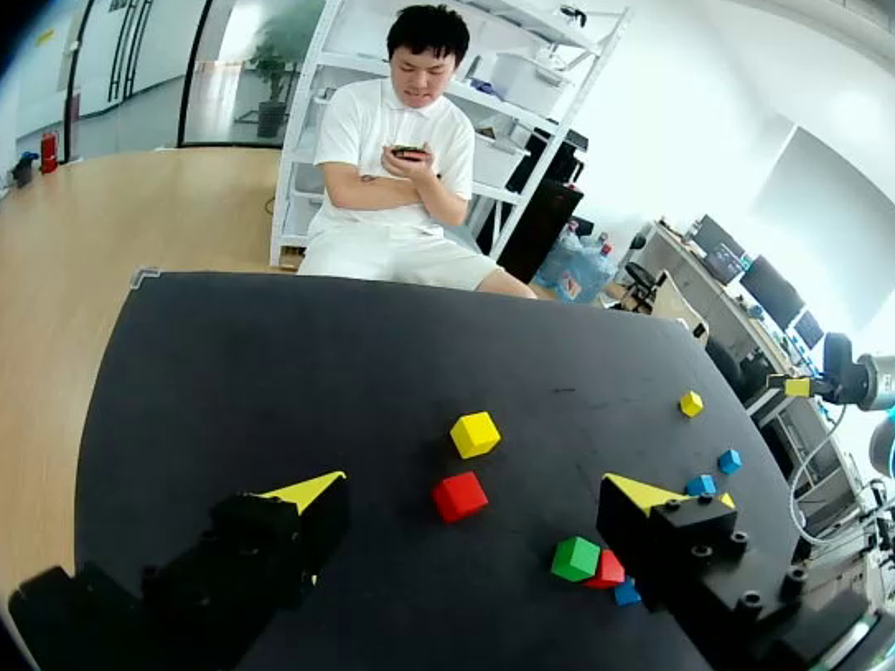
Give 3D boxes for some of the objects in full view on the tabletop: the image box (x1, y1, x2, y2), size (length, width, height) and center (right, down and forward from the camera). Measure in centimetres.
- green cube: [551, 536, 600, 582]; [3.8, 3.2, 3.0]; [10.8, 20.1, 24.6] cm
- red cube: [432, 472, 488, 523]; [3.3, 3.3, 3.0]; [0.6, 13.4, 26.1] cm
- yellow cube: [450, 412, 501, 458]; [3.5, 3.3, 3.0]; [2.2, 9.6, 31.0] cm

